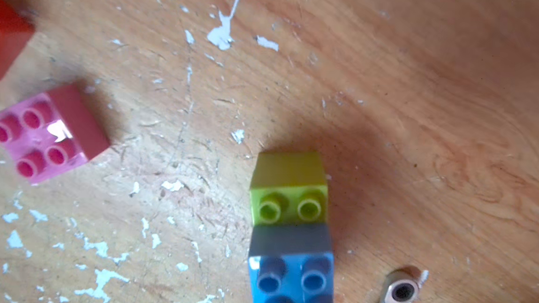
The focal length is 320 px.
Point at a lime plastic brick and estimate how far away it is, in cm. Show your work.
Position in the image: (287, 191)
Endpoints: (249, 189), (326, 186)
Size in pixels = √((326 − 249)² + (189 − 186)²) = 77 px
Physical size ≈ 3.0 cm
Distance from the camera = focal length × physical size ÷ size in pixels = 320 × 3.0 ÷ 77 = 12.5 cm
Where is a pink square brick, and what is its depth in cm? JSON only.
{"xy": [49, 134], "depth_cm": 13.6}
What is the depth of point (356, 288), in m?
0.193
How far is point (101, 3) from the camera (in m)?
0.135
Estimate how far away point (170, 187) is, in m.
0.168
